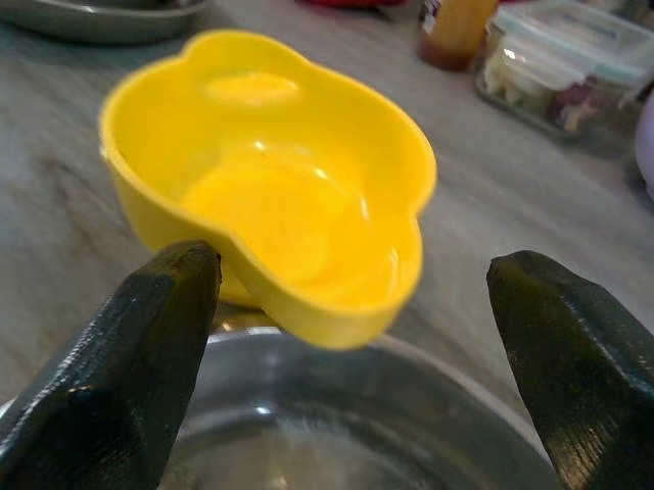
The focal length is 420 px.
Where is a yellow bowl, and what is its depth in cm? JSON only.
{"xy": [241, 147], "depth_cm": 17.3}
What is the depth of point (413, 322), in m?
0.157
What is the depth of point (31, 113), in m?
0.194
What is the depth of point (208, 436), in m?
0.104
